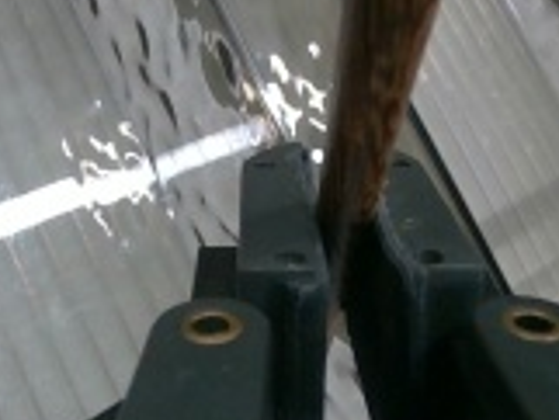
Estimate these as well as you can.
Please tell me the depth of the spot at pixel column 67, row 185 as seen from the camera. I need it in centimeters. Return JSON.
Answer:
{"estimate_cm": 22.2}
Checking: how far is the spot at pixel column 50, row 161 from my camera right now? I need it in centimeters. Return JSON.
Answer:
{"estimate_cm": 22.2}
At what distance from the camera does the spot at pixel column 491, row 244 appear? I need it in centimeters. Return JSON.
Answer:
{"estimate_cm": 28.7}
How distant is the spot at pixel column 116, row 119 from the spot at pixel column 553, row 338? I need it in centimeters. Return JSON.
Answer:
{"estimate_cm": 18.5}
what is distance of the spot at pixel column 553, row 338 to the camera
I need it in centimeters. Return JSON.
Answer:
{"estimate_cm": 7.1}
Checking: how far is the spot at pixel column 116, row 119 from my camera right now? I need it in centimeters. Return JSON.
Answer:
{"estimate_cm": 23.5}
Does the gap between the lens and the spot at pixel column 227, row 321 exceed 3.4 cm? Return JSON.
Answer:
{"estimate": true}
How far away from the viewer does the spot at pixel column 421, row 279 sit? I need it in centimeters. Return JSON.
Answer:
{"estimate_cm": 7.8}
